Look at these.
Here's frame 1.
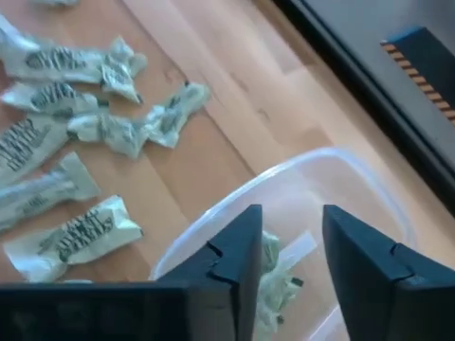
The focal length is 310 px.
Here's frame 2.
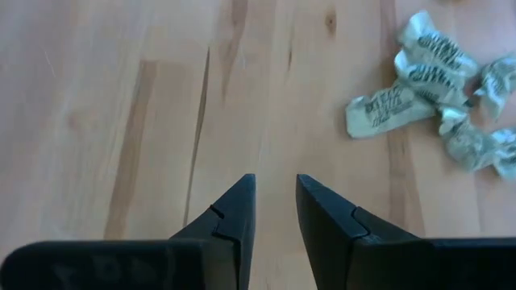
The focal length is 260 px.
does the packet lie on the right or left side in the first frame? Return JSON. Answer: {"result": "left"}
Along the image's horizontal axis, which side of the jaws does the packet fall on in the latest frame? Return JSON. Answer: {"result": "right"}
